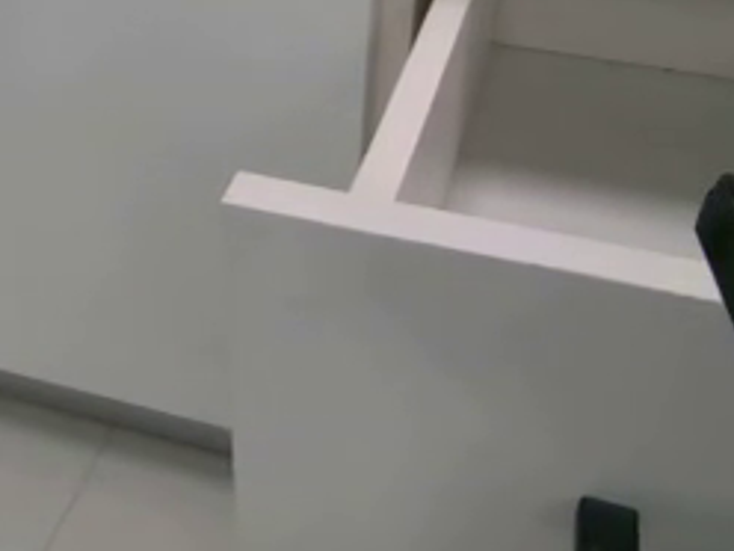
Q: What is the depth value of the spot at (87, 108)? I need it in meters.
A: Somewhere near 0.583 meters.
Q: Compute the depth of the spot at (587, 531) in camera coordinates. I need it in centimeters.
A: Close to 34.7 centimeters.
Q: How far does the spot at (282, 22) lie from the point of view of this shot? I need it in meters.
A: I'd estimate 0.522 meters.
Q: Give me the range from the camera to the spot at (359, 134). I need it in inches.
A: Roughly 21.9 inches from the viewpoint.
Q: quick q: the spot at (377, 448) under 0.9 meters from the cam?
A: yes
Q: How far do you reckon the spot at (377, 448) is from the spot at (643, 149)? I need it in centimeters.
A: Roughly 34.4 centimeters.
